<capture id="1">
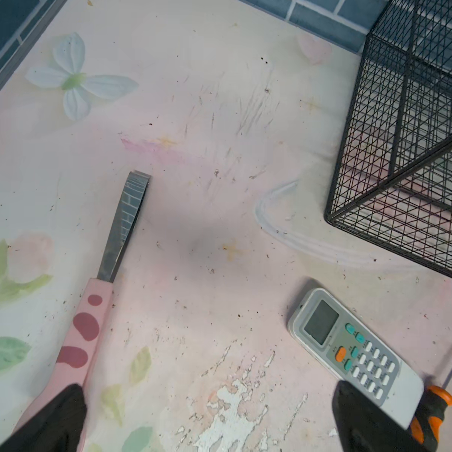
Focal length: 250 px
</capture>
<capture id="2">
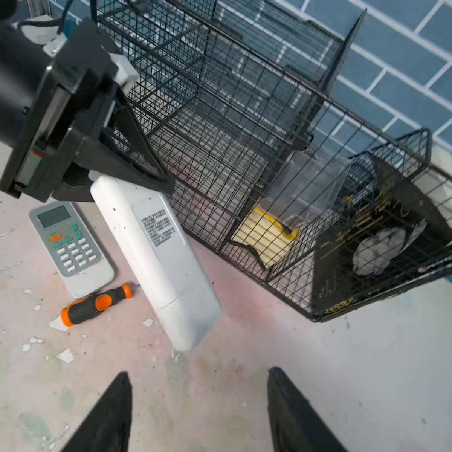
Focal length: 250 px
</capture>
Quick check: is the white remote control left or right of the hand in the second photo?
Left.

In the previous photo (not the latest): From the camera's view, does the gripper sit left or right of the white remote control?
Left.

